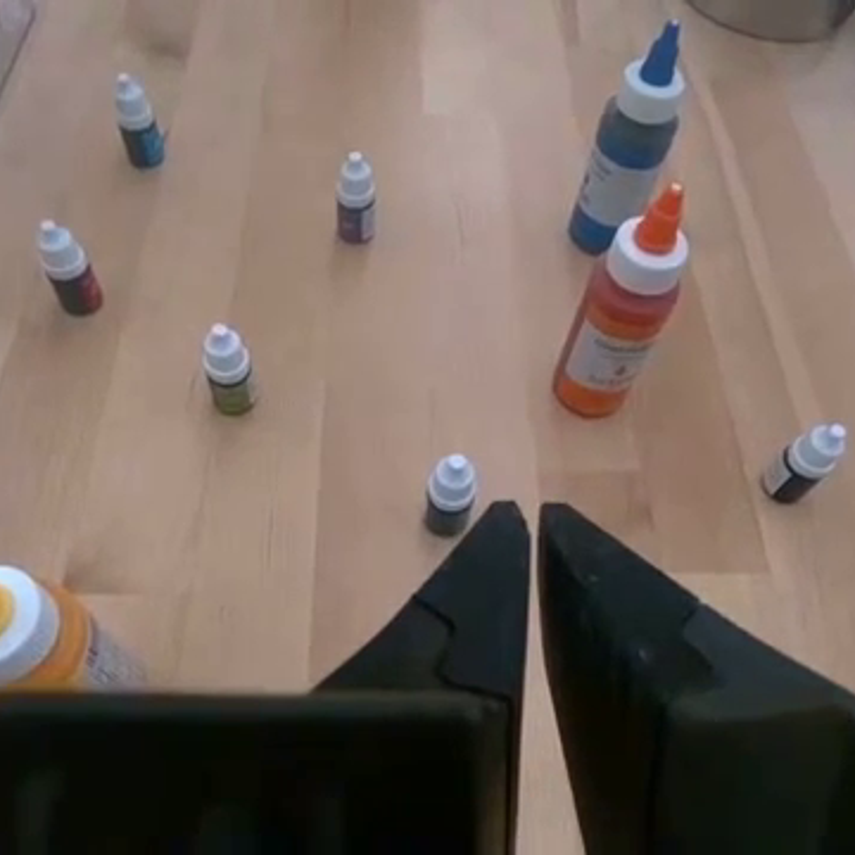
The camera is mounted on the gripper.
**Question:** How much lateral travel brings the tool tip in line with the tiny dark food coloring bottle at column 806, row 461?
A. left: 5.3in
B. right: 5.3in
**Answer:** B

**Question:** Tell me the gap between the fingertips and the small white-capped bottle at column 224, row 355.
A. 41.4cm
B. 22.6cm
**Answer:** B

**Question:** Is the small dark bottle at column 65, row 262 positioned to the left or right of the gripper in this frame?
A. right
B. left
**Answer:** B

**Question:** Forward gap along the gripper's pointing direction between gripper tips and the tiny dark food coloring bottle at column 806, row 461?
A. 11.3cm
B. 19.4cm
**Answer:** B

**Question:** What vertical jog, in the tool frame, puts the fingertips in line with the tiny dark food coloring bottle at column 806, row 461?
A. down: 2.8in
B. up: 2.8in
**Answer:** A

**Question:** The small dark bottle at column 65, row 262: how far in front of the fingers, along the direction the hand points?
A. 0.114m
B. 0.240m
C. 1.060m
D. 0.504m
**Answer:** B

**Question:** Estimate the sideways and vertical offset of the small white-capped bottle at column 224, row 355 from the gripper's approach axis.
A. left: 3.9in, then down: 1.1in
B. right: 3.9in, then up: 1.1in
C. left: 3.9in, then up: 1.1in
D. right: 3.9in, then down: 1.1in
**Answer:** A

